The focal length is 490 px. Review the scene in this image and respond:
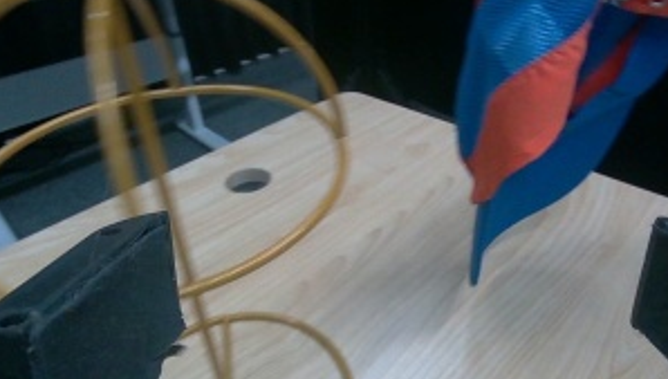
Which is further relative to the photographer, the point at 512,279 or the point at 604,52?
the point at 512,279

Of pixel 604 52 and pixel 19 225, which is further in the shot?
pixel 19 225

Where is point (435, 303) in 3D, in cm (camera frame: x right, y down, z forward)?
(8.0, 8.9, 37.2)

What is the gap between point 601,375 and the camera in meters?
0.31

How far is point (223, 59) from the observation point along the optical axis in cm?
246.6

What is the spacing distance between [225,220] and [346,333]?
0.615 ft

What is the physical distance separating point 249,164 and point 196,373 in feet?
0.92

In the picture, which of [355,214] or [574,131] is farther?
[355,214]

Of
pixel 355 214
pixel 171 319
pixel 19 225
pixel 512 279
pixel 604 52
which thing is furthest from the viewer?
pixel 19 225

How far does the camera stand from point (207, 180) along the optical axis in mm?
548

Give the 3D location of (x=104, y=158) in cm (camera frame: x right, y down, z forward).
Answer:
(-85.8, -11.5, 187.8)

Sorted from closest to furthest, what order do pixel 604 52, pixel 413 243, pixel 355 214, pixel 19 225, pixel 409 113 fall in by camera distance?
pixel 604 52 < pixel 413 243 < pixel 355 214 < pixel 409 113 < pixel 19 225

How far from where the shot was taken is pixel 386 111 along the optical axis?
66.5cm

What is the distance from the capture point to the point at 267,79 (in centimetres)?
243.0

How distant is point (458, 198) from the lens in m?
0.49

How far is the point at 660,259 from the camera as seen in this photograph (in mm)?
83

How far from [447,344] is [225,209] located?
0.26 metres

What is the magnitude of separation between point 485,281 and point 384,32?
1.33 m

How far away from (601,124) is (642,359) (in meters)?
0.16

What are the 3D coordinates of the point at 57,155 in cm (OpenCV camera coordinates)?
(-104.1, -12.4, 189.6)

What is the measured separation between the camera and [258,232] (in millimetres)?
463

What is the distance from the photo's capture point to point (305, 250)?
438mm

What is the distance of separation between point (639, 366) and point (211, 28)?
236.3 centimetres
